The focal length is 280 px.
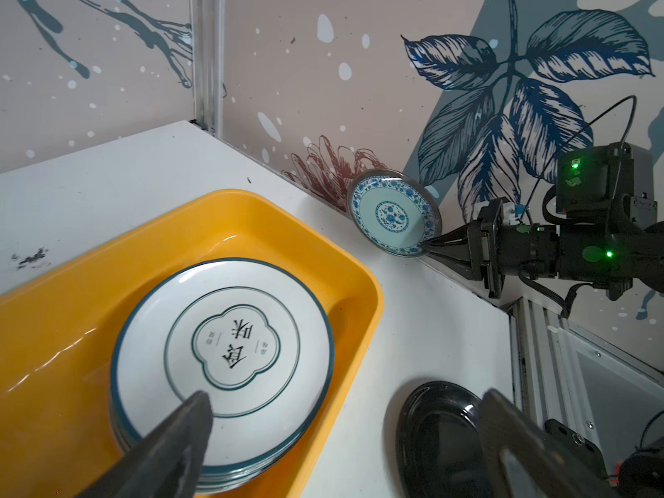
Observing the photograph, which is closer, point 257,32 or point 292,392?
point 292,392

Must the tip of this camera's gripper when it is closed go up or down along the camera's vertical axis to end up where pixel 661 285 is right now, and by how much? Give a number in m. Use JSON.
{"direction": "up", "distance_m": 0.022}

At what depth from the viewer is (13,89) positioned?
357 millimetres

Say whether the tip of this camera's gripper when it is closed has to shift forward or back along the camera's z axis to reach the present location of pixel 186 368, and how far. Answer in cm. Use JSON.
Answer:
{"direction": "forward", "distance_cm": 14.6}

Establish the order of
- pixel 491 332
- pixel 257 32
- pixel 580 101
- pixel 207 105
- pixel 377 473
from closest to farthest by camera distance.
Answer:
pixel 377 473 < pixel 580 101 < pixel 491 332 < pixel 257 32 < pixel 207 105

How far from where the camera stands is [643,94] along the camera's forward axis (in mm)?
301

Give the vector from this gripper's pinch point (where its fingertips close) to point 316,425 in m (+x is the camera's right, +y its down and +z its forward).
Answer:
(-0.017, 0.090, 0.143)

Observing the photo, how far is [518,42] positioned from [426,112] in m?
0.129

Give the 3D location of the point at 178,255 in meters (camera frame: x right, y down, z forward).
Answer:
(-0.179, 0.007, 0.337)

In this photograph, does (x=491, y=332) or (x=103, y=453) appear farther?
(x=491, y=332)

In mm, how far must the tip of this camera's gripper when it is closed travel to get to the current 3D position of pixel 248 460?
158

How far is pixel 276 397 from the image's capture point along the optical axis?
0.247m

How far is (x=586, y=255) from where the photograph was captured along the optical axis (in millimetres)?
264

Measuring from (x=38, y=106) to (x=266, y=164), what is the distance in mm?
344

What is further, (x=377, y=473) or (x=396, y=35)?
(x=396, y=35)

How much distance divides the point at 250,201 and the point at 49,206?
24.0cm

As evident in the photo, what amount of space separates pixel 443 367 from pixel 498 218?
19.4 centimetres

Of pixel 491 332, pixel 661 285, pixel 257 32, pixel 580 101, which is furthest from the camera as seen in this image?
pixel 257 32

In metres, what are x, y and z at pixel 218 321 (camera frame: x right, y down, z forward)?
(-0.109, 0.064, 0.276)

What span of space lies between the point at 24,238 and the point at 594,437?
72.7 cm

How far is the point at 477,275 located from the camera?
336 mm

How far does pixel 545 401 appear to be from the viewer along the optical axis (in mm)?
381

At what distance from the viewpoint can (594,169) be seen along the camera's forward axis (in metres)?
0.254

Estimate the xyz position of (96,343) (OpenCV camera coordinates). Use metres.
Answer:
(-0.219, 0.082, 0.273)

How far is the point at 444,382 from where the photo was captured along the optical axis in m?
0.332

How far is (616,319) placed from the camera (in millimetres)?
466

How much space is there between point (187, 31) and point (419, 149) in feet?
1.488
